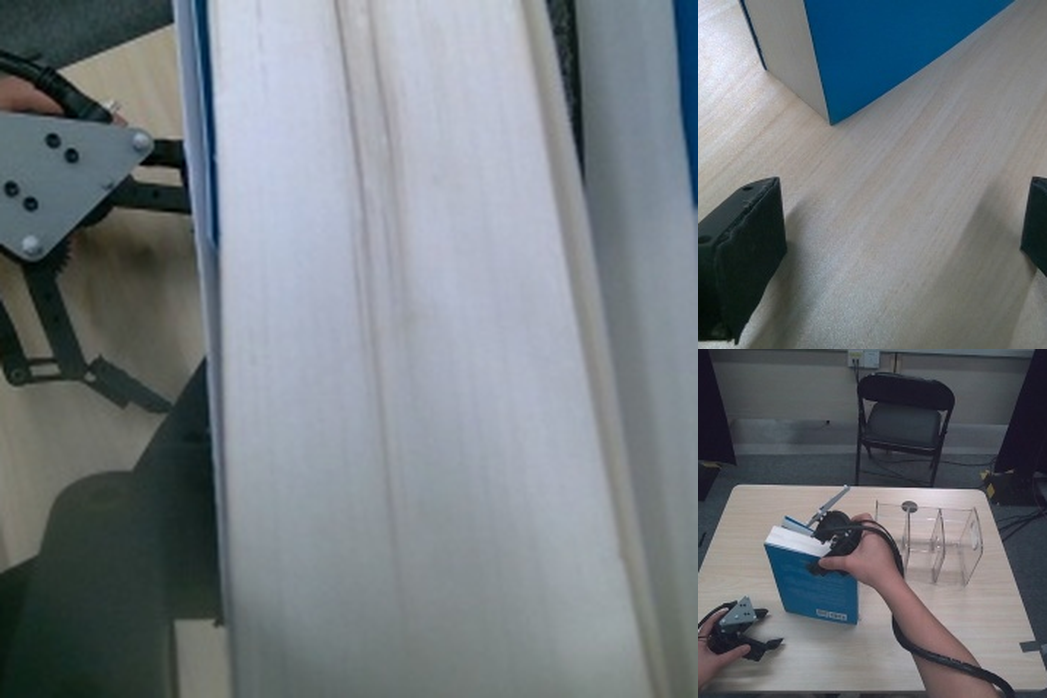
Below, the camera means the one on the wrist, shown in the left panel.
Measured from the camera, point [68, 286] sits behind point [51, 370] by 5.9 cm.
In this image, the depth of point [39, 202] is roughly 21.0 cm.
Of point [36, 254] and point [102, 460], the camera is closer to point [36, 254].
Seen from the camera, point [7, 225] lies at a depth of 20.8 cm.
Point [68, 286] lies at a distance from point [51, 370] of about 7.5 cm.
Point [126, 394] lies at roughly 28.4 cm from the camera.
